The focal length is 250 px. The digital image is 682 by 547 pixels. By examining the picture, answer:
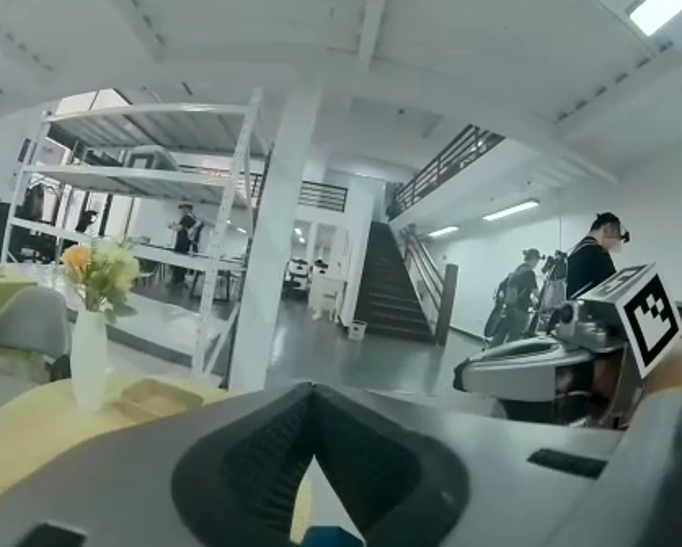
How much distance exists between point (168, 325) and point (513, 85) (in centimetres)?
319.6

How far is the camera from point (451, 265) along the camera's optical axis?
3.81m

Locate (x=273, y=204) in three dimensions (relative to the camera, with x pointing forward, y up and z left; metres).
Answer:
(1.545, 0.457, 0.448)

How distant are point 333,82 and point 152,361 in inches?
102.88

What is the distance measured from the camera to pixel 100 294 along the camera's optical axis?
315 millimetres

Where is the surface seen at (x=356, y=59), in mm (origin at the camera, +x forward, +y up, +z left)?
(1626, 1772, -169)

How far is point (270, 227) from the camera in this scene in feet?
5.07

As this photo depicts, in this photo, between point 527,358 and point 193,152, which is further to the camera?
point 193,152

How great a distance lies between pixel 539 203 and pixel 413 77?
8.849 feet

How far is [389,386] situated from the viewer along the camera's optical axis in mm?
1904

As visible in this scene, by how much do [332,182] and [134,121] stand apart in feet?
21.31

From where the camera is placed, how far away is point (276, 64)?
61.81 inches

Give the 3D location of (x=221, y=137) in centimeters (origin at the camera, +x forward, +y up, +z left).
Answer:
(141.0, 92.8, 81.0)

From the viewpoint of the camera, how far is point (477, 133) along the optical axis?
3.55m

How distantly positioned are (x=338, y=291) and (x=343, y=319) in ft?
2.14

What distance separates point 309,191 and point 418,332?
5.32 metres

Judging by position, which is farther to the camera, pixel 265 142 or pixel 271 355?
pixel 271 355

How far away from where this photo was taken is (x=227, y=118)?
116.8 cm

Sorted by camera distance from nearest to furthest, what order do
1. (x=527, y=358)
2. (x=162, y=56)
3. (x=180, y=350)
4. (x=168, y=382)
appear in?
(x=527, y=358) < (x=168, y=382) < (x=180, y=350) < (x=162, y=56)

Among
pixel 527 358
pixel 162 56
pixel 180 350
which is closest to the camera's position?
pixel 527 358

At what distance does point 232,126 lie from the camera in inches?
49.68

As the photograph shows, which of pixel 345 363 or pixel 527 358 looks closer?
pixel 527 358

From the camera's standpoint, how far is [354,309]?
3693 millimetres
